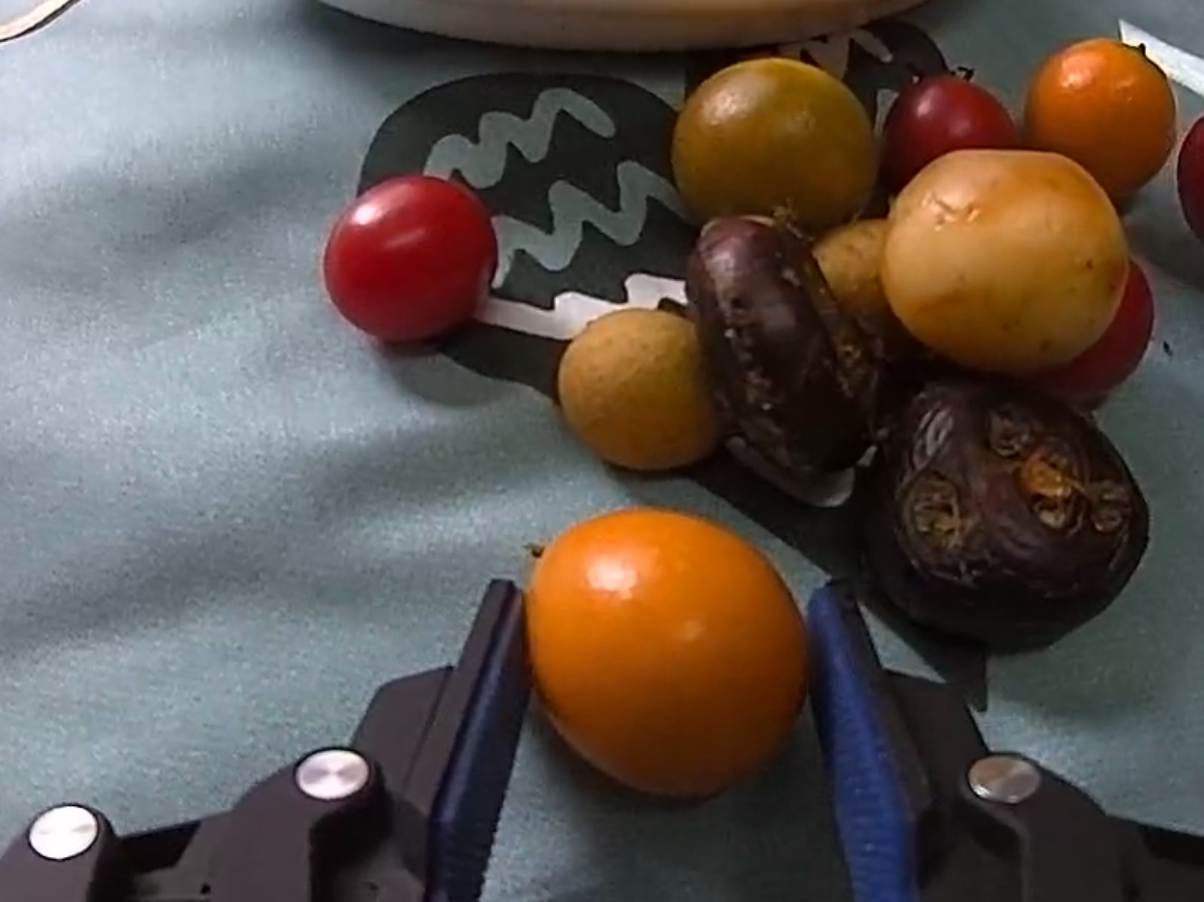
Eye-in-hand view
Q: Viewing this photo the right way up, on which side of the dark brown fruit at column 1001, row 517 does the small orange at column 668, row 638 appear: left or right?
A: Left.
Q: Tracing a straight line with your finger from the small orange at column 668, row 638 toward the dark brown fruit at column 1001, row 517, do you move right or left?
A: Right.
